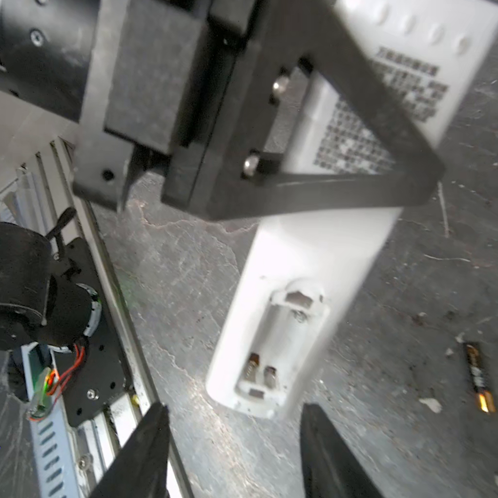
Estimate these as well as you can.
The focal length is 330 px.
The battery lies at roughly 9in from the camera.
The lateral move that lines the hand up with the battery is 7in to the right.
